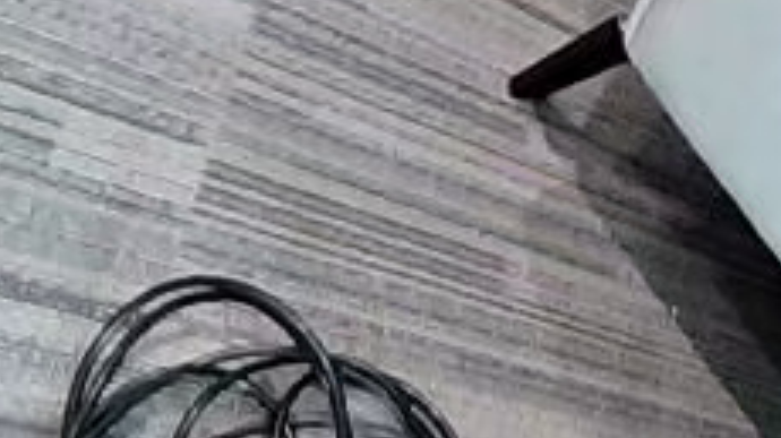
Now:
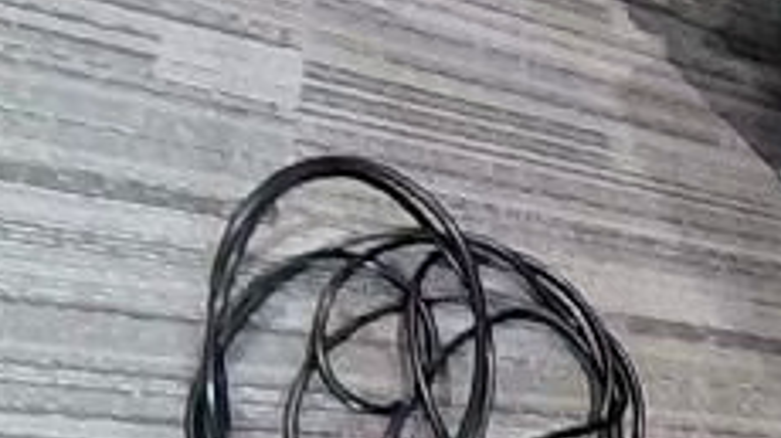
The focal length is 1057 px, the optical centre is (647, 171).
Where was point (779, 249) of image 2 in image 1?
[660, 390]
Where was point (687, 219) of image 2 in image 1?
[573, 352]
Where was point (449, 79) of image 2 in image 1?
[353, 189]
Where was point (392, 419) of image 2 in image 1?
out of view
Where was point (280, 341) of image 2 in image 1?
out of view
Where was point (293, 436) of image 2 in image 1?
out of view
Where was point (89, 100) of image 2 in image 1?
out of view
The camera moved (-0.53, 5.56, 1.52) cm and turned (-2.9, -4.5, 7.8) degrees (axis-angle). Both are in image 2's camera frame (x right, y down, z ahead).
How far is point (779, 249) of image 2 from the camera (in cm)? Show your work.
Same point in image 1: (660, 390)
Lens distortion: small
Corrected for the turn = (660, 390) rotated by (2.9, 4.5, -7.8) degrees = (768, 326)
Disparity in y = 326 - 249 = 77 px
Pixels from centre = 326 - 171 = 155 px
Depth = (focal length * move down - pixels from centre * move ahead) / disparity = (1057 * 5.56 - 155 * 1.52) / 77 = (5876.92 - 235.6) / 77 = 5641.32 / 77 = 73.3 cm
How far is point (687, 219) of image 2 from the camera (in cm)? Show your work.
Same point in image 1: (573, 352)
Lens distortion: small
Corrected for the turn = (573, 352) rotated by (2.9, 4.5, -7.8) degrees = (678, 300)
Disparity in y = 300 - 219 = 81 px
Pixels from centre = 300 - 171 = 129 px
Depth = (focal length * move down - pixels from centre * move ahead) / disparity = (1057 * 5.56 - 129 * 1.52) / 81 = (5876.92 - 196.08) / 81 = 5680.84 / 81 = 70.1 cm
